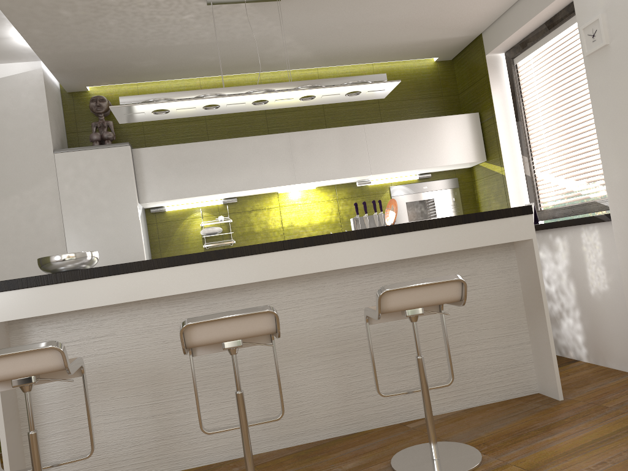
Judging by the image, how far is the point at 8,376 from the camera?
208 cm

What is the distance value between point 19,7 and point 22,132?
3.70ft

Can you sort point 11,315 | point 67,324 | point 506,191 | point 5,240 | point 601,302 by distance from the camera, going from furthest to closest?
point 506,191, point 5,240, point 601,302, point 67,324, point 11,315

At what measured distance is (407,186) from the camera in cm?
494

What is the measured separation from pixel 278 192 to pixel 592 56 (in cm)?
256

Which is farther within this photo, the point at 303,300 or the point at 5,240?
the point at 5,240

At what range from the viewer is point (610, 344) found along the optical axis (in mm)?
3584

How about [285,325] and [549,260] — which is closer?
[285,325]

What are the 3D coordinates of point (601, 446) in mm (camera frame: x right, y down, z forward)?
(1281, 937, 2419)

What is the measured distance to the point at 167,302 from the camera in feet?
9.69

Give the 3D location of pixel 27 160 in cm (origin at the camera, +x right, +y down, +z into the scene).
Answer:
(-208, -55, 395)

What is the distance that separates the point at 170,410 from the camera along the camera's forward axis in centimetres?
292

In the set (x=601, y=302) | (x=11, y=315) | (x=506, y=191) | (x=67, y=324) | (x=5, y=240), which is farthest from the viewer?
(x=506, y=191)

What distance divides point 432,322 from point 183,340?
1.62m

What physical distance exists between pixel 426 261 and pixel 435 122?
1.87 metres

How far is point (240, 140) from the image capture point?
437cm

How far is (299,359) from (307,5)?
228cm

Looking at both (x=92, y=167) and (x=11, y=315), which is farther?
(x=92, y=167)

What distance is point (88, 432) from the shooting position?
284 centimetres

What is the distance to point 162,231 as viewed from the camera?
179 inches

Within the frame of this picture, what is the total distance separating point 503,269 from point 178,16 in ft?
8.48

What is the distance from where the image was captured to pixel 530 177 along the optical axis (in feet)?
14.6

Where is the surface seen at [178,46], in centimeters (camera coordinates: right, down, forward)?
(-97, -136, 392)
